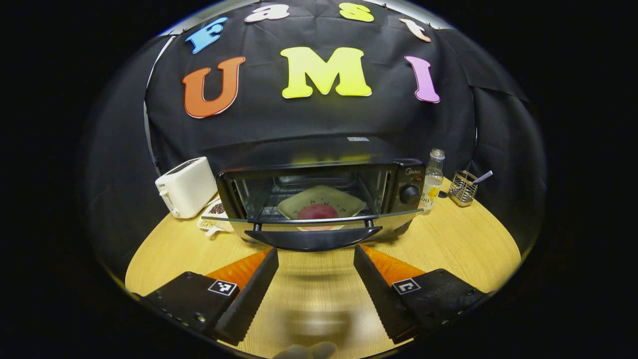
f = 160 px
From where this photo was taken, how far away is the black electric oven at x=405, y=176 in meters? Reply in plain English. Somewhere near 0.208 m.
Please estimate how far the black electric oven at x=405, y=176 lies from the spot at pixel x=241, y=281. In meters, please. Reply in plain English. 0.239 m or so.
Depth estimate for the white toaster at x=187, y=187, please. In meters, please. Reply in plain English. Depth: 0.365 m.
